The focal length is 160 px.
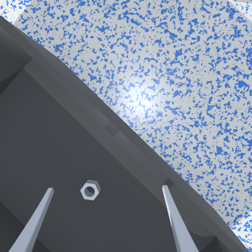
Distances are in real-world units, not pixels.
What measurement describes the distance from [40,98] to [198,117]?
18.8 cm

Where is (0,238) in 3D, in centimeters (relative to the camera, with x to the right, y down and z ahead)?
(-13.8, 12.3, 17.9)

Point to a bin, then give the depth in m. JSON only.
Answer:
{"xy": [60, 151], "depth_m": 0.199}

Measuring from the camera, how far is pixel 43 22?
194 millimetres

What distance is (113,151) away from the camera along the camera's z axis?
194mm

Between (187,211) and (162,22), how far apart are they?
0.220 m

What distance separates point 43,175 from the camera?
202mm

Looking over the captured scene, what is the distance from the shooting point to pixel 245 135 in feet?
0.609

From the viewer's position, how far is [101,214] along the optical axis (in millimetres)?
200

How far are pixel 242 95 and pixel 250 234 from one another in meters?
0.162

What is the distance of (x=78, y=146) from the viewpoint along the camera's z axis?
19.7cm

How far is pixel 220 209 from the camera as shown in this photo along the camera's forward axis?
0.193 metres

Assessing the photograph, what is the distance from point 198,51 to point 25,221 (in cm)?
29.4

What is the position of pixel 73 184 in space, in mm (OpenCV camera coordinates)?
(-65, 71, 200)

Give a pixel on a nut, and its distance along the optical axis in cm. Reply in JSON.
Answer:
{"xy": [88, 193], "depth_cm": 19.5}

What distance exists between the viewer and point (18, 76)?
7.76 inches
